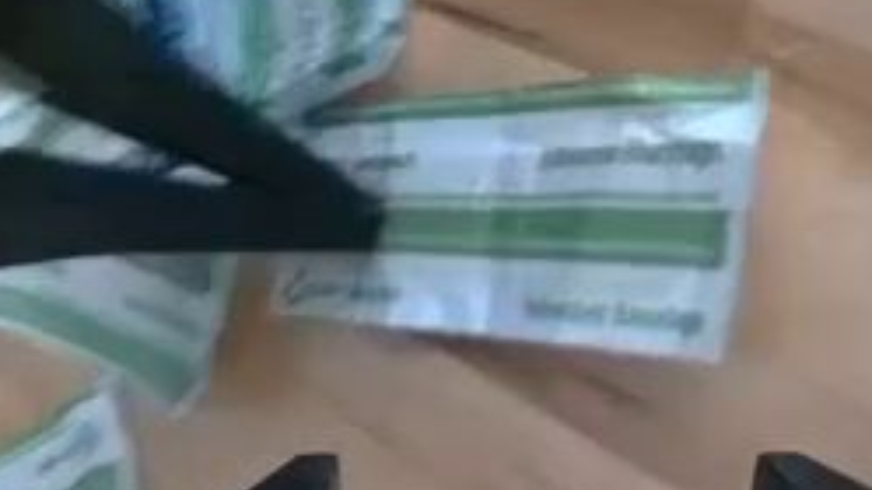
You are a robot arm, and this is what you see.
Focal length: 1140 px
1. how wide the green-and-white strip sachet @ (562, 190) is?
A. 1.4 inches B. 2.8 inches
A
